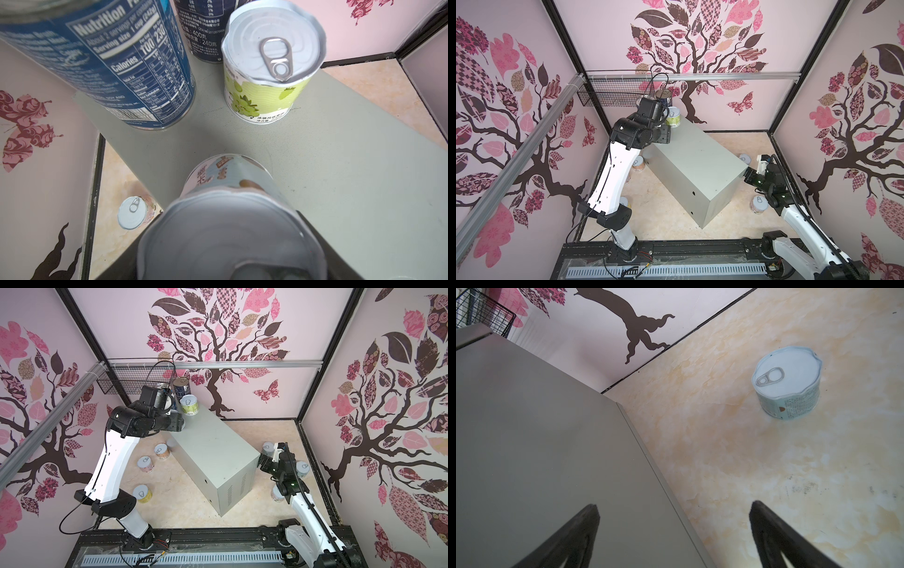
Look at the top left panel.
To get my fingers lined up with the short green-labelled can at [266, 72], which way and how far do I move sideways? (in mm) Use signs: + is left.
-29

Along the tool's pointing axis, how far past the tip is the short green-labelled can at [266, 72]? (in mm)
51

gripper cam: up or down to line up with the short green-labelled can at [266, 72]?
up

